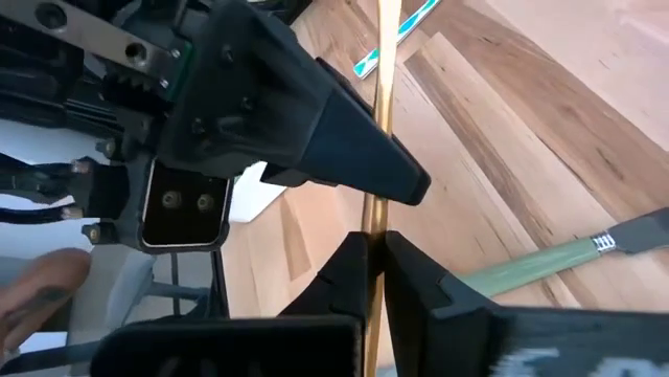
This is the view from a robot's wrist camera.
distance from the surface at (602, 87) to the surface at (595, 109) is roughly 16 millimeters
distance from the surface at (263, 228) to the surface at (220, 61) is roughly 310 millimeters
distance from the surface at (260, 167) to the surface at (298, 70) is roughly 261 millimeters
In the comparison between the surface at (220, 61) and the surface at (595, 109), the closer to the camera is the surface at (220, 61).
In this image, the depth of the surface at (407, 331) is roughly 71 millimeters.
For the surface at (263, 228) versus the surface at (298, 70), closer to the camera is the surface at (298, 70).
